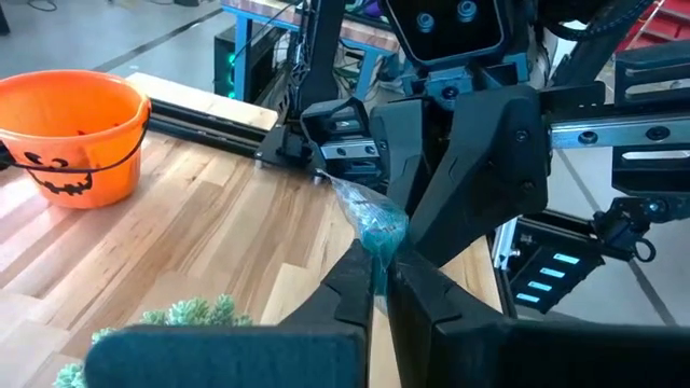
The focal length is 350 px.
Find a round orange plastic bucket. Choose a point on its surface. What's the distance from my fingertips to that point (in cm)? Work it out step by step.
Where the fingertips would meet: at (379, 258), depth: about 11.0 cm
Round orange plastic bucket: at (76, 112), depth: about 48.0 cm
Forward = object depth - fingertip depth = 48.0 - 11.0 = 37.0 cm
Right of the fingertips: about -38.7 cm
Down from the fingertips: about -13.7 cm
Total distance = sqrt(forward^2 + right^2 + down^2) = sqrt(37.0^2 + (-38.7)^2 + (-13.7)^2) = 55.3 cm
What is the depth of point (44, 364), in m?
0.32
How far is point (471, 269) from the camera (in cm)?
53.9
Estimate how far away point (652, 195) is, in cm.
14.5
